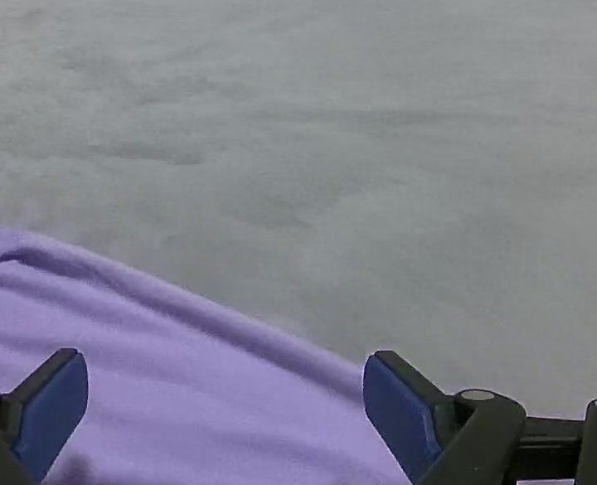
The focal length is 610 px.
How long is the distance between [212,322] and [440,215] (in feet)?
0.433

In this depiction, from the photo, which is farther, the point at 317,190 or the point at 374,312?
the point at 317,190

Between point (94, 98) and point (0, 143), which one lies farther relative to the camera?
point (94, 98)

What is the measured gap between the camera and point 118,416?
18.5cm

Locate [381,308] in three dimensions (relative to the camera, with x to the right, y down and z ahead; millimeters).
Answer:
(33, 26, 241)

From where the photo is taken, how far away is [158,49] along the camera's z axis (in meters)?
0.408

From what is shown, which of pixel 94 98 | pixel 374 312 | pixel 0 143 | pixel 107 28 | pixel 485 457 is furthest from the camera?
pixel 107 28

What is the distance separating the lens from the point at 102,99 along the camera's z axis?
34.5 centimetres

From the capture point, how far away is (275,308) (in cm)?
23.3

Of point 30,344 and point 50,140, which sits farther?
point 50,140

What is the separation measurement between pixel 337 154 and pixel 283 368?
14.8 centimetres

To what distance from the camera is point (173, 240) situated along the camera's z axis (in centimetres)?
25.6

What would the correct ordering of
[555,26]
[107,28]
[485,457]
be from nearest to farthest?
[485,457] → [107,28] → [555,26]

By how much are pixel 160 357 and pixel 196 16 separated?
1.115 feet

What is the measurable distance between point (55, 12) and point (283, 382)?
389 mm

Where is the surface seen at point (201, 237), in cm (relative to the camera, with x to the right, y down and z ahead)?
(-4.1, -0.2, 26.0)

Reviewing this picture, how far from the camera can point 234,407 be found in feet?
0.642

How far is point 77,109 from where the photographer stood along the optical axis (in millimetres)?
332

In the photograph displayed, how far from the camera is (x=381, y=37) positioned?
47.3 centimetres

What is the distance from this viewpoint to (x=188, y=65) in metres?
0.393

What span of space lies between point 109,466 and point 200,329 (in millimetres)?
63

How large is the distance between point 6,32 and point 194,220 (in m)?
0.272

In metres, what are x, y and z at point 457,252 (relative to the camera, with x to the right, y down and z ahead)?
(0.072, 0.005, 0.274)
